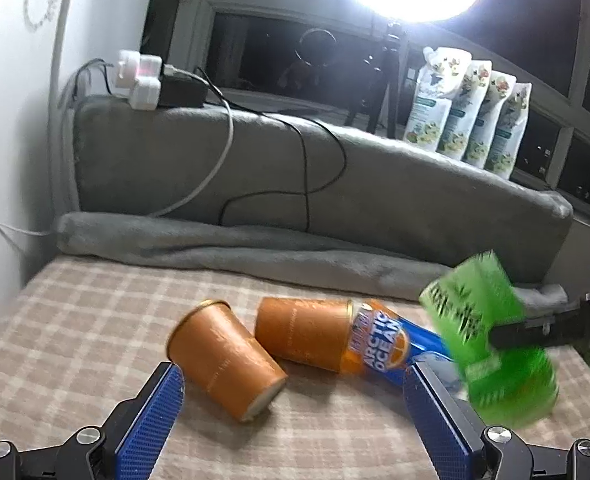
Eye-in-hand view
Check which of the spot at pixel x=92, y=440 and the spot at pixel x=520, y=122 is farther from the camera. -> spot at pixel x=520, y=122
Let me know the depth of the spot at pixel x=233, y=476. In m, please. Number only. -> 0.191
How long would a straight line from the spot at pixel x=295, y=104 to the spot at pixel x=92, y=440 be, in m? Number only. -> 1.187
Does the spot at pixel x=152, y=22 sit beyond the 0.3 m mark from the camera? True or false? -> true
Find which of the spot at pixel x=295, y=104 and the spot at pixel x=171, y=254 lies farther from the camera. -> spot at pixel x=295, y=104
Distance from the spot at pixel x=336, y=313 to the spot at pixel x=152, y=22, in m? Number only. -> 1.012
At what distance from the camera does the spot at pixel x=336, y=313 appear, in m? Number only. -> 0.290
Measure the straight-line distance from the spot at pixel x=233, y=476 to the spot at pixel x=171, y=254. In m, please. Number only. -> 0.286
